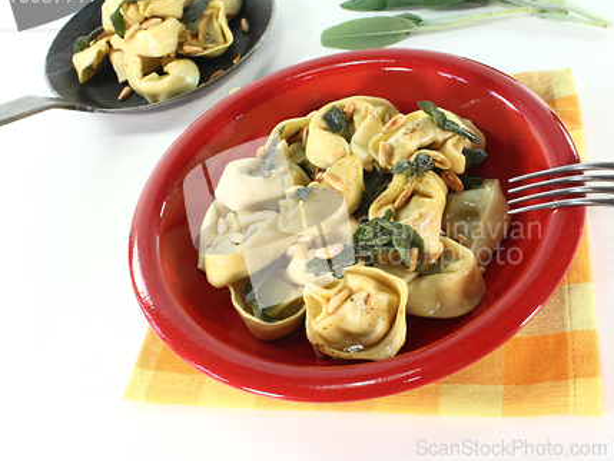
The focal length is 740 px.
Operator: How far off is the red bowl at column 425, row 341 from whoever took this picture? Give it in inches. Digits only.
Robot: 14.0
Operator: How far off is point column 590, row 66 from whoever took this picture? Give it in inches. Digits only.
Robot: 19.3
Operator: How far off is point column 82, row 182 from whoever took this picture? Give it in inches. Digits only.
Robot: 20.4
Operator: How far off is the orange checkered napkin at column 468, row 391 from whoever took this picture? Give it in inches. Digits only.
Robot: 13.6
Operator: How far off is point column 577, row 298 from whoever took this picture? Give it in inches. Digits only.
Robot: 14.3
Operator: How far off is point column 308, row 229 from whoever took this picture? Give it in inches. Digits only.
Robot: 15.6
